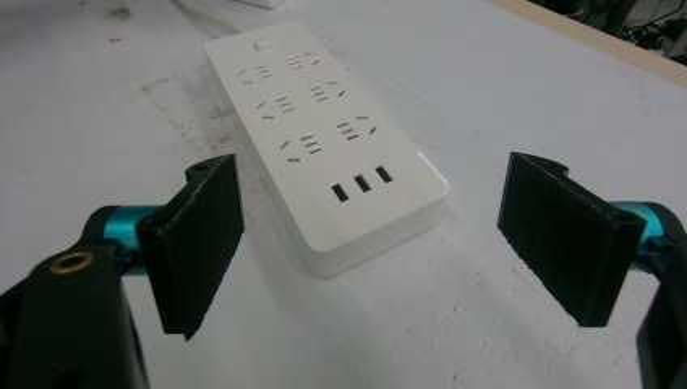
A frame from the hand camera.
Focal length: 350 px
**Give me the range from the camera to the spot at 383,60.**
316 mm.

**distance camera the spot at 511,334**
176 mm.

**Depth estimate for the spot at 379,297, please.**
186 mm.

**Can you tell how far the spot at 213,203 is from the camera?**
95 mm.

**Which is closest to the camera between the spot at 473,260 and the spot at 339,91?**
The spot at 473,260.

